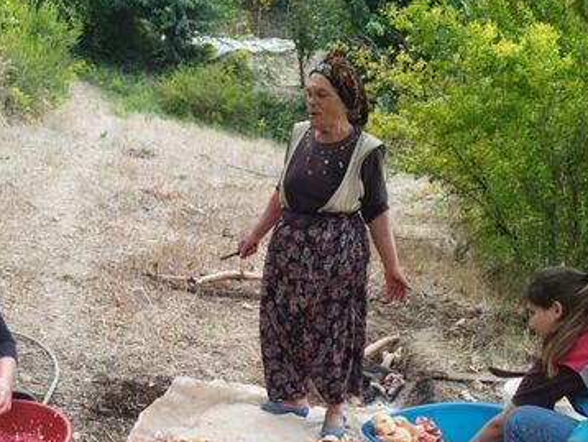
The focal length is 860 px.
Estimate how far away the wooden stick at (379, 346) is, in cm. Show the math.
Edge pixels: (363, 357), (399, 334)
Actual size ≈ 25.1 cm
Apparent size = √((399 − 363)² + (357 − 334)²) = 43 px
Depth = focal length × actual size ÷ apparent size = 860 × 25.1 ÷ 43 = 502.0 cm
